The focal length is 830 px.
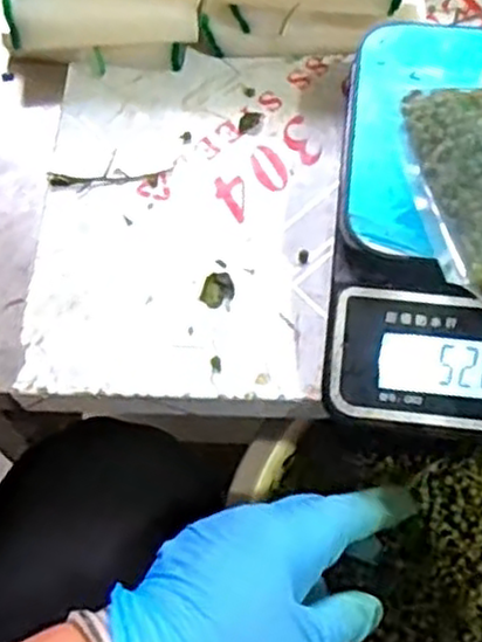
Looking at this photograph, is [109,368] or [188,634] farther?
[109,368]

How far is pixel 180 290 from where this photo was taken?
429mm

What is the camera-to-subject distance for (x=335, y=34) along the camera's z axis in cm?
47.4

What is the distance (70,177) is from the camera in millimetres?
460

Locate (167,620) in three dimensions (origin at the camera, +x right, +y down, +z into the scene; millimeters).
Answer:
(-29, 117, 337)

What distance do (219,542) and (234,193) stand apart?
7.47 inches

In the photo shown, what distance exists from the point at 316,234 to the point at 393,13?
13.7 cm

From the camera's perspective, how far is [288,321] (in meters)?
0.42

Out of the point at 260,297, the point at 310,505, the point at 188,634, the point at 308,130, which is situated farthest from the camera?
the point at 308,130

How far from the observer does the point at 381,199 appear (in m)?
0.39

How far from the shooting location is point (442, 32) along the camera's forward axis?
432mm

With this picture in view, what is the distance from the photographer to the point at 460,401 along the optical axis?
1.253ft

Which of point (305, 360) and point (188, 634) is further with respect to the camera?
point (305, 360)

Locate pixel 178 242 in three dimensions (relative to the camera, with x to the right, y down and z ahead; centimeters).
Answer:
(-3.3, -4.2, 44.1)

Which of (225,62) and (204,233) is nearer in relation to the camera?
(204,233)

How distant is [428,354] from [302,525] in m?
0.10

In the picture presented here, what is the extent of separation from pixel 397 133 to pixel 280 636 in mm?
236

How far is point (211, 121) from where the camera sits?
0.48 m

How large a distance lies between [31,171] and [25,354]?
0.368 feet

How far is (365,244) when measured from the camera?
0.38 m

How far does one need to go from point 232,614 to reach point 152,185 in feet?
0.75

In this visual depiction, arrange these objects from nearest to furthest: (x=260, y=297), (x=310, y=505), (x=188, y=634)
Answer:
(x=188, y=634) < (x=310, y=505) < (x=260, y=297)

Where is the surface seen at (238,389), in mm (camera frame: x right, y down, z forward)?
(-1, 33, 405)
